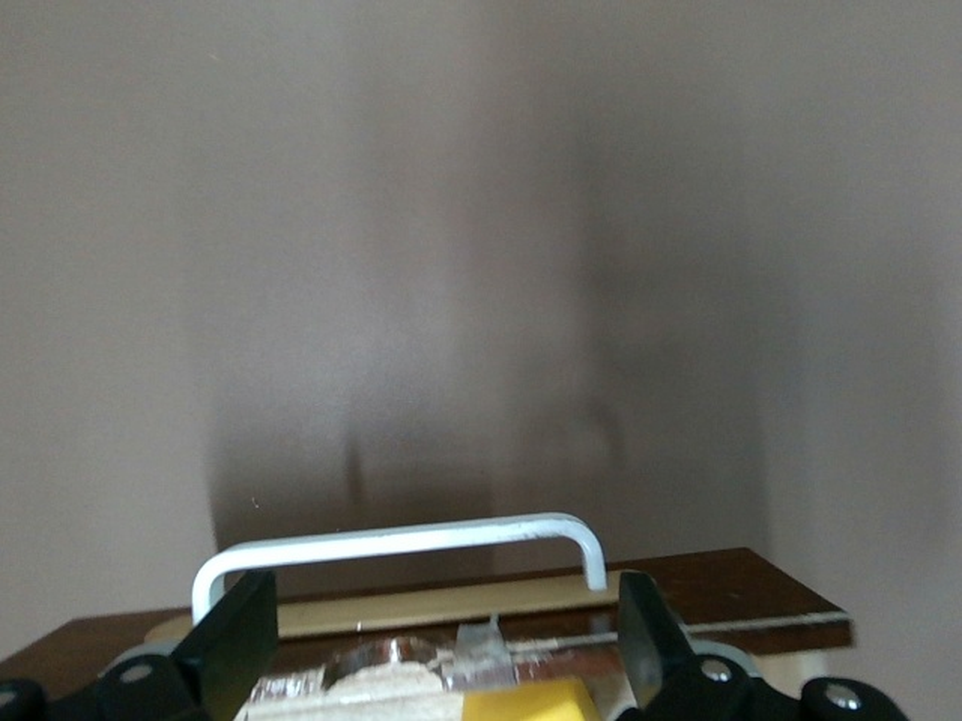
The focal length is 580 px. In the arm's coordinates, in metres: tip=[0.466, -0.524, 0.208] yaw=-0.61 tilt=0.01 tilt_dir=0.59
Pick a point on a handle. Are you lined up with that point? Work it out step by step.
Handle: pixel (486, 532)
Going straight down, the gripper lands at: (468, 438)
Offset right in the picture ≈ 0.011 m
Offset up in the picture ≈ -0.012 m
Picture right, in the arm's axes = (cos(yaw), sin(yaw)) = (cos(-0.61), sin(-0.61)) = (0.820, -0.573)
Picture up, in the arm's axes = (-sin(yaw), cos(yaw)) = (0.573, 0.820)
Move = offset right * picture right + offset up * picture up = 0.011 * (0.820, -0.573) + (-0.012) * (0.573, 0.820) = (0.002, -0.016) m
New position = tip + move = (0.466, -0.524) + (0.002, -0.016) = (0.468, -0.540) m
Length of the move = sqrt(0.002^2 + (-0.016)^2) = 0.016 m
Lined up (within 0.02 m)? 0.016 < 0.02, so yes
